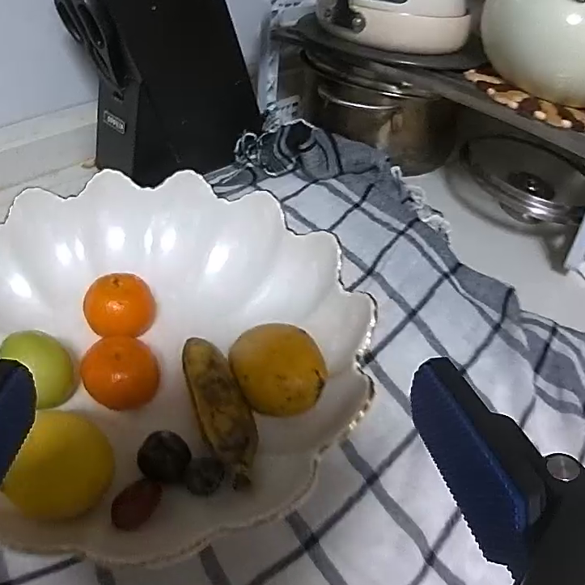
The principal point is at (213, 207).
- Give the position of the white kettle in the camera frame (x right, y down, z forward), in mm.
= (288, -160, 340)
- Estimate where the banana is relative to the camera in 3D, returning x, y, z in mm with axes x right, y down, z forward.
= (-1, 101, 254)
